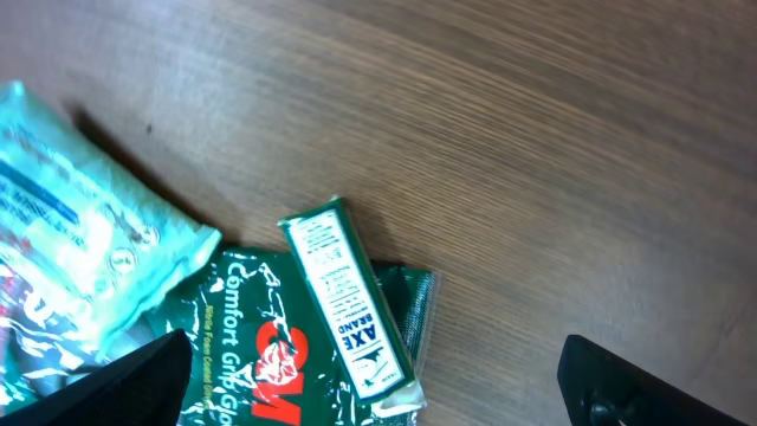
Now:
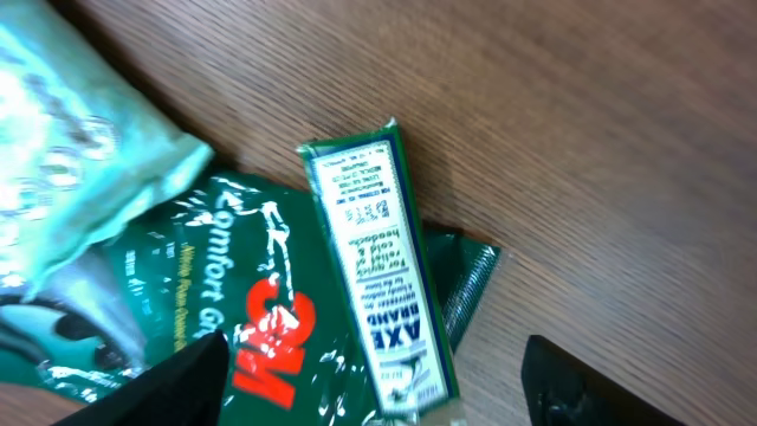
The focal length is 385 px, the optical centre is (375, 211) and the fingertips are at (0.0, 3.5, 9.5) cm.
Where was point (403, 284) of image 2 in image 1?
[357, 301]
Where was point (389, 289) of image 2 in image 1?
[349, 305]
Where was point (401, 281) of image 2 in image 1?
[356, 299]
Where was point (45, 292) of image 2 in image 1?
[107, 357]
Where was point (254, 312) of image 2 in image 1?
[262, 350]
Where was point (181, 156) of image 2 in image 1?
[201, 241]
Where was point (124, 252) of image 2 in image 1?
[163, 320]
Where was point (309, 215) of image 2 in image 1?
[293, 269]
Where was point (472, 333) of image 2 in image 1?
[427, 340]
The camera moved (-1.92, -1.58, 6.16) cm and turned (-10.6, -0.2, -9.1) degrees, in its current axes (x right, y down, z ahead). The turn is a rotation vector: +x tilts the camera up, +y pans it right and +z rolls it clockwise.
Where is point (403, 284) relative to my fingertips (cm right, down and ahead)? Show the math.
In image 1: (357, 301)
Lens distortion: small
With the camera's turn undone = (357, 301) rotated by (10.6, 0.2, 9.1) degrees = (351, 225)
Parallax in y = 225 - 284 = -59 px
Pixels from centre = 225 - 211 = 14 px
Depth = (focal length * move down - pixels from centre * move ahead) / parallax = (385 * (-1.58) - 14 * 6.16) / (-59) = (-608.3 - 86.24) / (-59) = -694.54 / (-59) = 11.8 cm
Right of the camera = (x - centre x) * depth / focal length = (403 - 375) * 11.8 / 385 = 0.9 cm
Down from the camera = (y - centre y) * depth / focal length = (284 - 211) * 11.8 / 385 = 2.2 cm
Offset = (right, down, depth) - fingertips = (0.9, 2.2, 11.8) - (0.0, 3.5, 9.5) = (0.9, -1.3, 2.3) cm
Would closing now pinch that exact spot? no
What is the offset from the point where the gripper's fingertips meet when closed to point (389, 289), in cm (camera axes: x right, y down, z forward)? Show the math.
In image 1: (349, 305)
Lens distortion: small
With the camera's turn undone = (349, 305) rotated by (10.6, 0.2, 9.1) degrees = (342, 227)
Parallax in y = 227 - 289 = -62 px
Pixels from centre = 227 - 211 = 16 px
Depth = (focal length * move down - pixels from centre * move ahead) / parallax = (385 * (-1.58) - 16 * 6.16) / (-62) = (-608.3 - 98.56) / (-62) = -706.86 / (-62) = 11.4 cm
Right of the camera = (x - centre x) * depth / focal length = (389 - 375) * 11.4 / 385 = 0.4 cm
Down from the camera = (y - centre y) * depth / focal length = (289 - 211) * 11.4 / 385 = 2.3 cm
Offset = (right, down, depth) - fingertips = (0.4, 2.3, 11.4) - (0.0, 3.5, 9.5) = (0.4, -1.2, 1.9) cm
Would closing now pinch that exact spot? no
